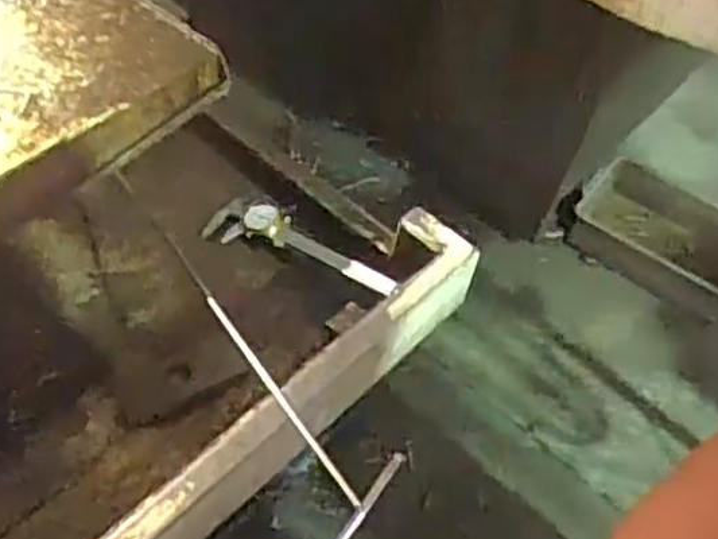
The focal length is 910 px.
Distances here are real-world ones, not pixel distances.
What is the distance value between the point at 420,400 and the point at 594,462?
318mm

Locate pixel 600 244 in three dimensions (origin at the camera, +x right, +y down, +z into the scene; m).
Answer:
(0.465, -0.049, 1.802)

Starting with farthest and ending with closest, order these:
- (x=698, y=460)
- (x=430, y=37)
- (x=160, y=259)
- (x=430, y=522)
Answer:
(x=430, y=37)
(x=430, y=522)
(x=160, y=259)
(x=698, y=460)

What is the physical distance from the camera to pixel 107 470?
77.9 centimetres

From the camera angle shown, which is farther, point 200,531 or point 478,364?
point 478,364

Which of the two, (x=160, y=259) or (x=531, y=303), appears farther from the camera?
(x=531, y=303)

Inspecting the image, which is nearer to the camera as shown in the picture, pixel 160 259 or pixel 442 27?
pixel 160 259

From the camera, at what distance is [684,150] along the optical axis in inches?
81.23

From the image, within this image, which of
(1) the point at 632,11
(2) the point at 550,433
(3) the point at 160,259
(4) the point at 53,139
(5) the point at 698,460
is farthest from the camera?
(2) the point at 550,433

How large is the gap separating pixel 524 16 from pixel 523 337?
1.919 feet

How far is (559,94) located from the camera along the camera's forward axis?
1.950 m

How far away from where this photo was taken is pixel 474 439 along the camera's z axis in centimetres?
161.4

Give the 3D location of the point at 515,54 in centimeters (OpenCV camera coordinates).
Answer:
(30.1, -41.6, 177.2)

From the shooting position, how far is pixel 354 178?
195.0 centimetres

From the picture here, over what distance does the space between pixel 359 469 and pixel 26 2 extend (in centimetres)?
95.1

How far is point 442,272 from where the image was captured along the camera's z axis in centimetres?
81.2

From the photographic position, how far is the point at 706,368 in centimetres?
172.1

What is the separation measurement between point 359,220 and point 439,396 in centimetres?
80.1

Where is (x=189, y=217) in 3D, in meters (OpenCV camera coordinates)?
(-0.181, -0.055, 0.954)

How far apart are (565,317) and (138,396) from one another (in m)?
1.086

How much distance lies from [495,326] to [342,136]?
0.524m

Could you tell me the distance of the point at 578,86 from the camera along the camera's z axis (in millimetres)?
1969

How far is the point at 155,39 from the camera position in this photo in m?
0.796
